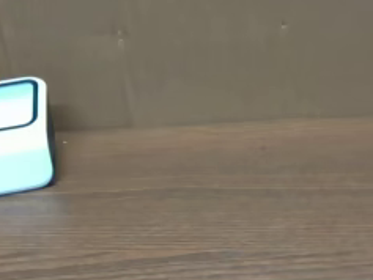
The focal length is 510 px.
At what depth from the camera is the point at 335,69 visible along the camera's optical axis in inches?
23.35

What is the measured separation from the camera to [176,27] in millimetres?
596

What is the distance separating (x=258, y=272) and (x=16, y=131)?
0.947 feet

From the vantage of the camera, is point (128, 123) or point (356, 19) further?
point (128, 123)

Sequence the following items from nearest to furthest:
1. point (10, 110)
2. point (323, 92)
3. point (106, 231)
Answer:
1. point (106, 231)
2. point (10, 110)
3. point (323, 92)

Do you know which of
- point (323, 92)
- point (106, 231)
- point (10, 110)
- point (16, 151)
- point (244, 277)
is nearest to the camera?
point (244, 277)

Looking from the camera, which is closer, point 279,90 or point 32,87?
point 32,87

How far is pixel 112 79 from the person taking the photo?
635mm

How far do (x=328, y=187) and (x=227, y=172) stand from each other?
101mm

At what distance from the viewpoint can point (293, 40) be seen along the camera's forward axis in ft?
1.916

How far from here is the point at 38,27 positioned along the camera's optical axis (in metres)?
0.619

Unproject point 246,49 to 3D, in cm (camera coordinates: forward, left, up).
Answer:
(59.6, -6.9, 10.5)

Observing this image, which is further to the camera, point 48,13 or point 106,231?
point 48,13

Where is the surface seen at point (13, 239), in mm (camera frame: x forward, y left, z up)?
(452, 156, -90)

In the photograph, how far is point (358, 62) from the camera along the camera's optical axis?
1.921 ft

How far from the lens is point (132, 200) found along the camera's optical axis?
19.45 inches

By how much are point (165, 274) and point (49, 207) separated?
0.166m

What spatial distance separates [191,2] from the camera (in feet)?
1.908

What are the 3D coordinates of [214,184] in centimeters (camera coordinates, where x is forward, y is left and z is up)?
(50.7, -2.7, -4.4)

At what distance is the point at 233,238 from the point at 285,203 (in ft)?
0.222

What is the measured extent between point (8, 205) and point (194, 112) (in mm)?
251

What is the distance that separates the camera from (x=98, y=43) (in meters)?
0.617

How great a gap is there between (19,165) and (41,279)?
154 mm
